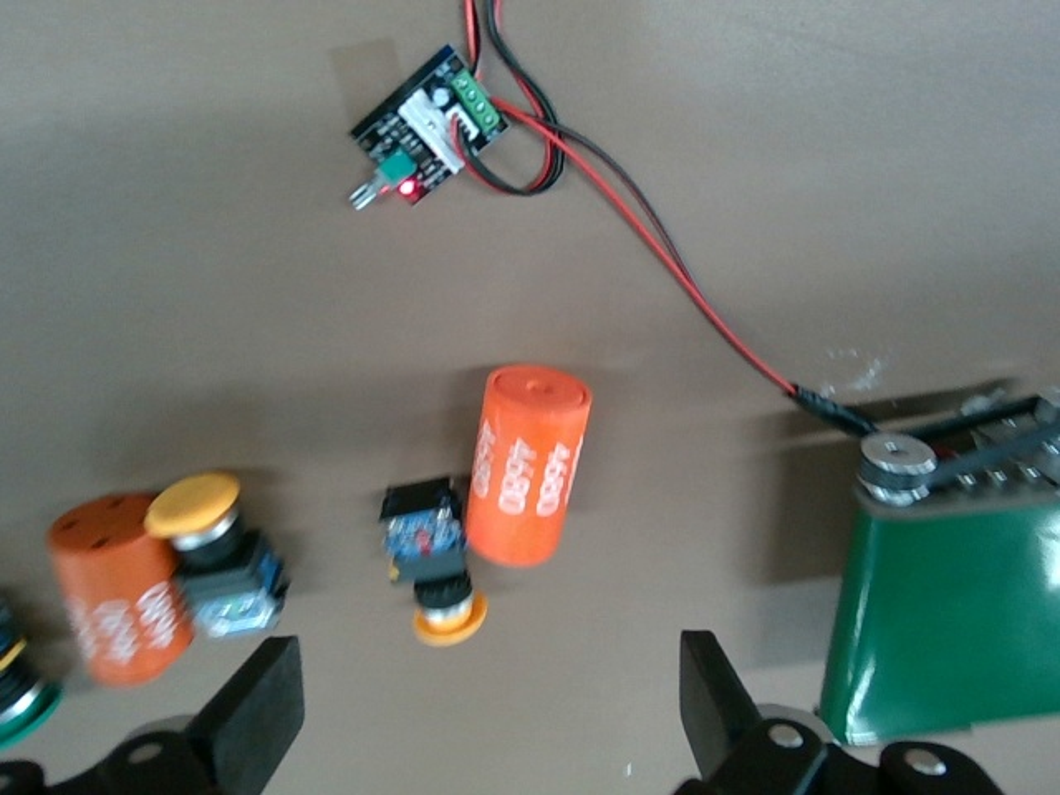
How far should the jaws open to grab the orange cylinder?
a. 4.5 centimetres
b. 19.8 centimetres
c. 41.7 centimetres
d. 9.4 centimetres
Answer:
a
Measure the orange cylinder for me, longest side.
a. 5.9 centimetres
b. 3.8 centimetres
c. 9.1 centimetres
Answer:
c
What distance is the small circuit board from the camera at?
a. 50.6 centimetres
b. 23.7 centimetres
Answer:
b
